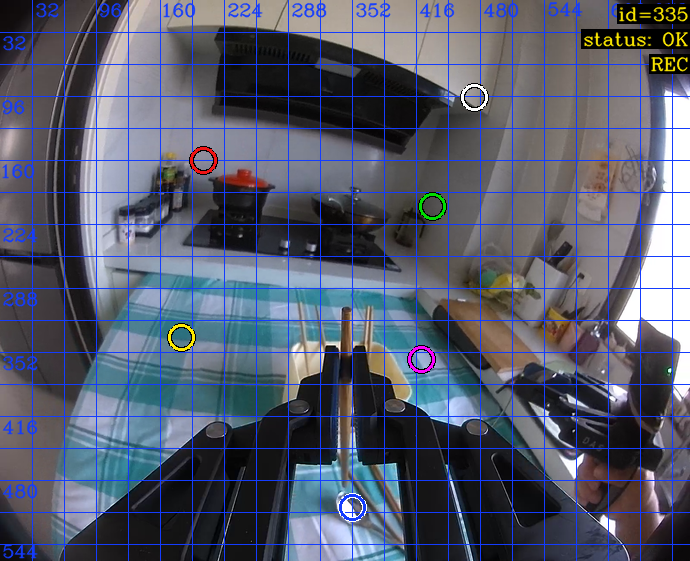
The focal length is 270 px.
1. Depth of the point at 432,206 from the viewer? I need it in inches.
About 47.0 inches.
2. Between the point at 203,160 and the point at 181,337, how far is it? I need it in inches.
About 34.7 inches.
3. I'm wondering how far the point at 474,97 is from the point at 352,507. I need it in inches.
About 50.1 inches.
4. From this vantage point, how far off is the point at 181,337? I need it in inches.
About 18.6 inches.
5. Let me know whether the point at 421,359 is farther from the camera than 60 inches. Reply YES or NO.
NO.
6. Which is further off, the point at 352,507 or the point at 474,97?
The point at 474,97.
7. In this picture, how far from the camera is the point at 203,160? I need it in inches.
About 38.5 inches.
